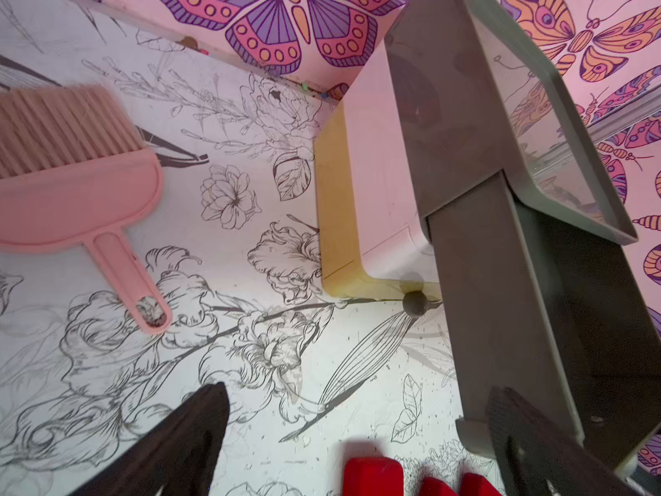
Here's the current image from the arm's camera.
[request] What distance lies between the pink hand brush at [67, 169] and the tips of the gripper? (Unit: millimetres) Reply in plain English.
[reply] The distance from the fingertips to the pink hand brush at [67, 169] is 257 millimetres.
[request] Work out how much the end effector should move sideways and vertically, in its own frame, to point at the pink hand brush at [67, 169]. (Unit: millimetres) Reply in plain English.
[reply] To line the gripper up with the pink hand brush at [67, 169] in its own frame, it should move 211 millimetres to the left and 42 millimetres up.
